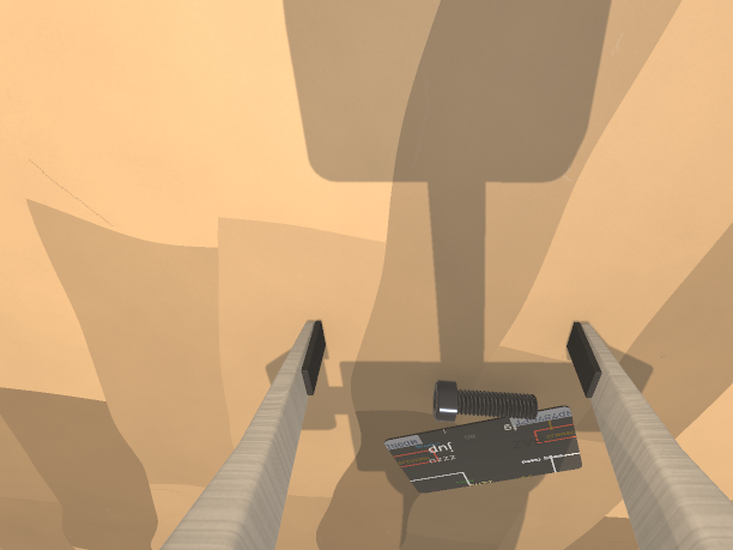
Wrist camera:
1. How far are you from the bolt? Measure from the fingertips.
I estimate 3.3 cm.
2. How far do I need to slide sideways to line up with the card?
2.4 cm to the right to line up with the card.
